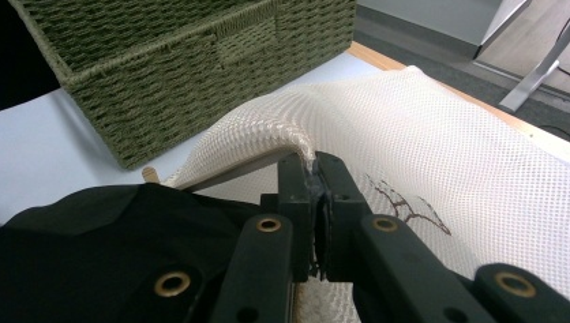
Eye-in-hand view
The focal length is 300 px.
Question: which is deeper the green basket at <179, 59> or pixel <525, 101>
Tell me briefly.
Answer: pixel <525, 101>

Question: Please estimate how far the green basket at <179, 59> lies from pixel <552, 78>. Tell me briefly.
Answer: Straight line: 1.66 m.

Question: How far from the camera would you say pixel <449, 29> is? Tell me briefly.
Answer: It's 1.53 m away.

